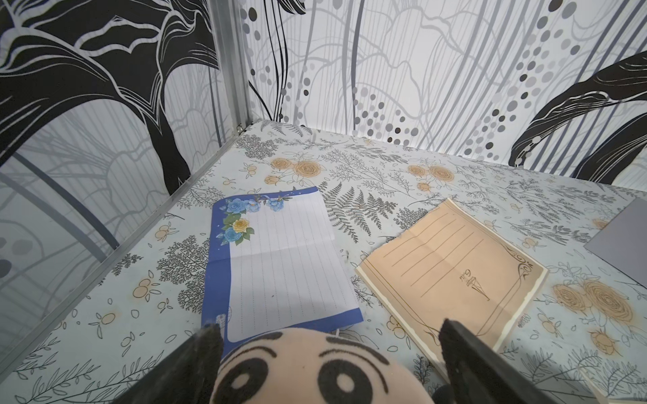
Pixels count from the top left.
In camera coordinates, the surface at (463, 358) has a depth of 7.0 centimeters.
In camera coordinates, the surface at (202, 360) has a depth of 8.1 centimeters.
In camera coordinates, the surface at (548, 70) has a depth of 35.1 centimeters.
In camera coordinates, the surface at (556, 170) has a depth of 43.4 centimeters.
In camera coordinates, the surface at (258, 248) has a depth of 24.7 centimeters.
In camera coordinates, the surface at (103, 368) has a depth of 16.3 centimeters.
